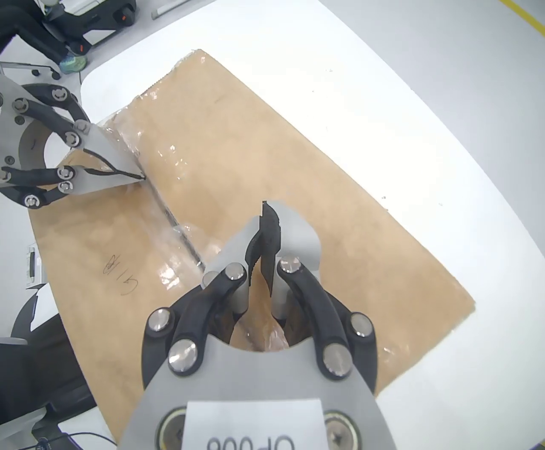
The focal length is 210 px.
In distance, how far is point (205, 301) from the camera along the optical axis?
0.240ft

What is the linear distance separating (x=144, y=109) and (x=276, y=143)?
136mm

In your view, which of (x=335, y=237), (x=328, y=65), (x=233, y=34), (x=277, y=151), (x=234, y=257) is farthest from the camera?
(x=233, y=34)

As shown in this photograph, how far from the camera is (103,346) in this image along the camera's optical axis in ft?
0.48

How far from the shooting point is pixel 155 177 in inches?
6.68

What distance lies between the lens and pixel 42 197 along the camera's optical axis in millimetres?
137

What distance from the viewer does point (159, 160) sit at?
173 millimetres

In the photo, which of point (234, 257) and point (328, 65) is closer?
point (234, 257)

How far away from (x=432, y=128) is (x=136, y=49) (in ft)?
2.15

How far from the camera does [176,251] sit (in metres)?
0.15

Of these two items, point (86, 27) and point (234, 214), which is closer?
point (234, 214)

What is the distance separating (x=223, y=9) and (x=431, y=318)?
67.9 centimetres

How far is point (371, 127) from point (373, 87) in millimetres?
83

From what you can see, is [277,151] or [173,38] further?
[173,38]

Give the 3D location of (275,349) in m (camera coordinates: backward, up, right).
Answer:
(-0.123, -0.080, 0.009)

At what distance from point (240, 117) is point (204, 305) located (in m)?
0.15

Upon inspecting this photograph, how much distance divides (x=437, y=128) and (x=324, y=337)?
0.39 metres

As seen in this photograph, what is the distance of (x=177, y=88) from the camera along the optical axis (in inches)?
7.49

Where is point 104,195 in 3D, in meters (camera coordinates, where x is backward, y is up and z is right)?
(-0.175, 0.021, -0.136)

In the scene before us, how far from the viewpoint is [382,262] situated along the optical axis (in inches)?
4.84

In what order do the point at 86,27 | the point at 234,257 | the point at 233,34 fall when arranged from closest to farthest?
1. the point at 234,257
2. the point at 233,34
3. the point at 86,27

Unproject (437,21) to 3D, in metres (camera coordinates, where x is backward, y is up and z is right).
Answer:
(-0.480, 0.552, 0.493)

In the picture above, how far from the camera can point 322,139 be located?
0.33m
